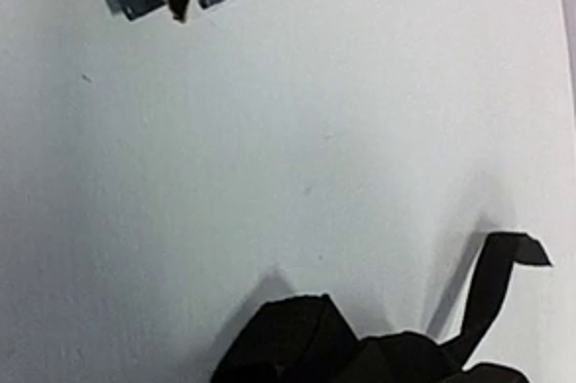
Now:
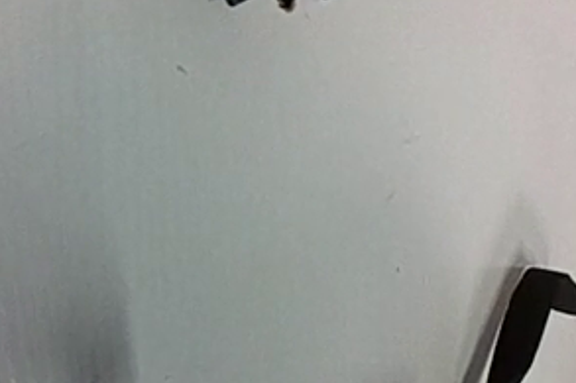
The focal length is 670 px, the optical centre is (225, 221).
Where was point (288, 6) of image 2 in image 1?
[181, 18]
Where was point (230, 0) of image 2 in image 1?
[129, 15]
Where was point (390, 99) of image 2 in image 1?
[304, 94]
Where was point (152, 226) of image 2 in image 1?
[61, 207]
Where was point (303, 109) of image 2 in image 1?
[210, 105]
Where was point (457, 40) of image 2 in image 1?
[382, 38]
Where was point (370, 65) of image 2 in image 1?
[282, 64]
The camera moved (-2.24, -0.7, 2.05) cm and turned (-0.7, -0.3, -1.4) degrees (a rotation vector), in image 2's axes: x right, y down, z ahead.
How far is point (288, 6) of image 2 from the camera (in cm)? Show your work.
Match in image 1: (181, 18)
Lens distortion: too large to triangulate
Depth by eye ~ 13.8 cm
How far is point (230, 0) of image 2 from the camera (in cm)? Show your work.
Match in image 1: (129, 15)
Lens distortion: too large to triangulate
Depth by eye ~ 13.9 cm
